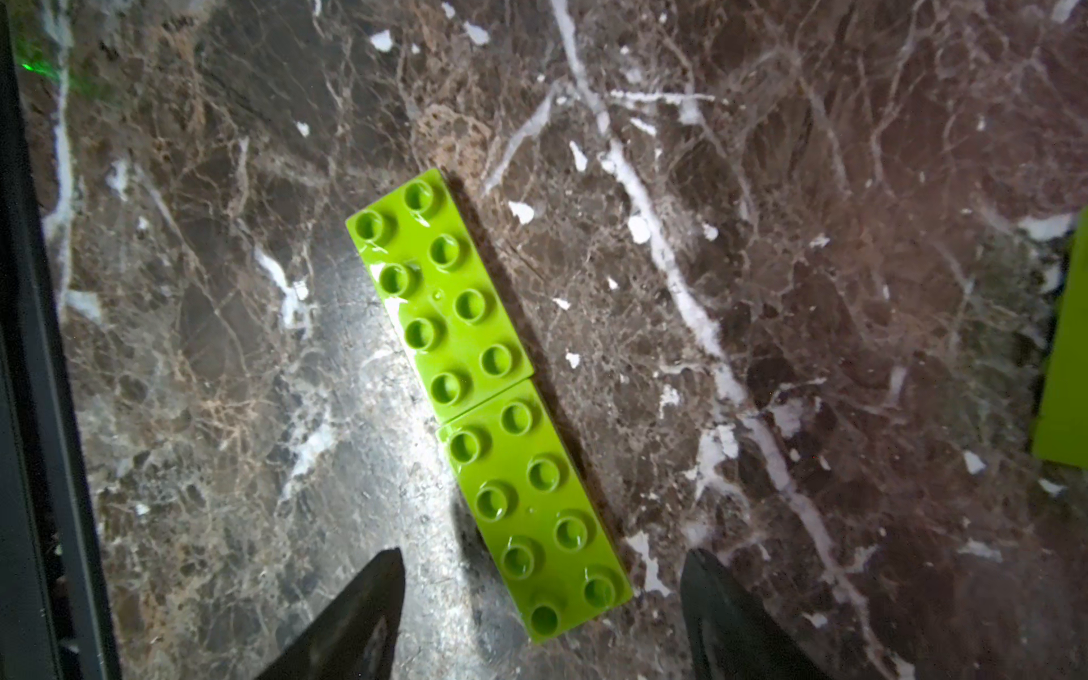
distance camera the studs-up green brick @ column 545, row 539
107 millimetres
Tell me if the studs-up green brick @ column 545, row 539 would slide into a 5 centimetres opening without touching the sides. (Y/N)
Y
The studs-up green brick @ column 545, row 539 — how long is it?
125 millimetres
